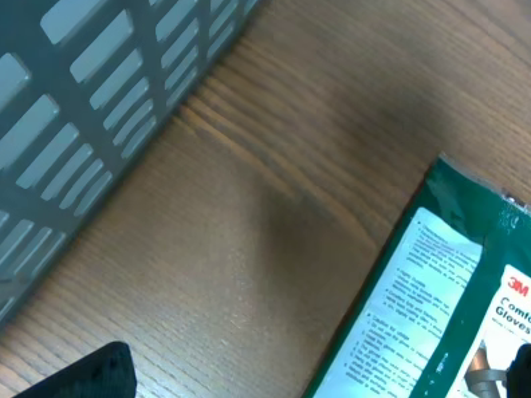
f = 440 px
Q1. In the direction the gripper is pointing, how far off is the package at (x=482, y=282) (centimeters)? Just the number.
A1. 16.2

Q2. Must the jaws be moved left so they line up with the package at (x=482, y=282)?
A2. No

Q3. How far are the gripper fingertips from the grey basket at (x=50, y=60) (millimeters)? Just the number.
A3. 108

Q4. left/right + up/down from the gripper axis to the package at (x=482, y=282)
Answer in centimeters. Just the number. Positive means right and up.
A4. [10.6, -9.1]

